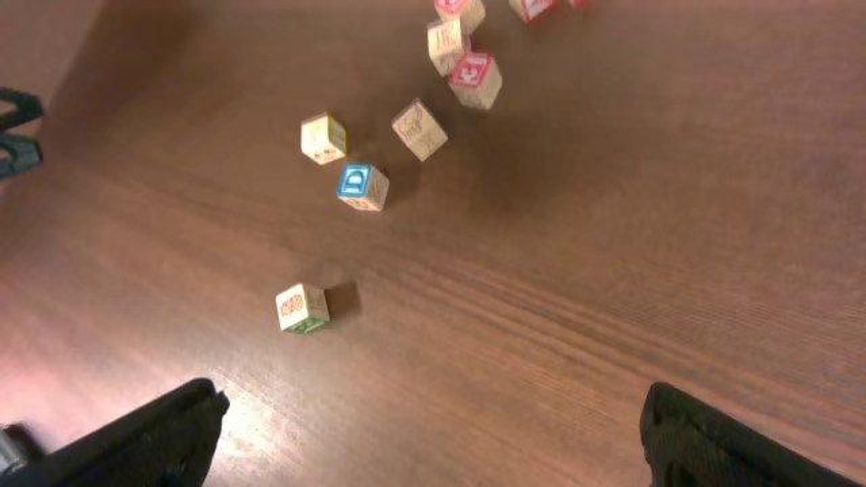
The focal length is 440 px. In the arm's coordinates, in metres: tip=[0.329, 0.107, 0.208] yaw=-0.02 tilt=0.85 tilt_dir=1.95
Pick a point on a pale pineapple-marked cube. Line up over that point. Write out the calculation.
Pale pineapple-marked cube: pixel (322, 130)
Going straight down, the gripper lands at: (567, 397)
Offset right in the image ~ -0.194 m
Offset up in the image ~ 0.232 m
Image right, in the arm's axes = (cos(yaw), sin(yaw)) = (cos(-0.02), sin(-0.02)) = (1.000, -0.020)
Image up, in the arm's axes = (-sin(yaw), cos(yaw)) = (0.020, 1.000)
Move = offset right * image right + offset up * image up = -0.194 * (1.000, -0.020) + 0.232 * (0.020, 1.000) = (-0.189, 0.236) m
New position = tip + move = (0.329, 0.107) + (-0.189, 0.236) = (0.140, 0.343) m
Length of the move = sqrt((-0.189)**2 + 0.236**2) = 0.302 m
Lined up already (within 0.02 m)? 0.302 >= 0.02, so no
